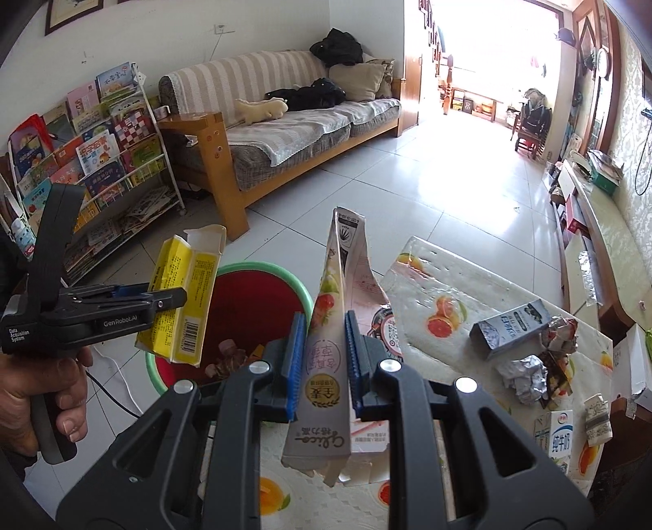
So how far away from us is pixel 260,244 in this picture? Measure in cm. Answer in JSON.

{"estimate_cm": 111.7}

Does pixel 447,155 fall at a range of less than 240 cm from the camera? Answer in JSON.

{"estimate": true}

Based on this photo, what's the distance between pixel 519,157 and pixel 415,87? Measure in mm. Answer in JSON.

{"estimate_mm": 1430}

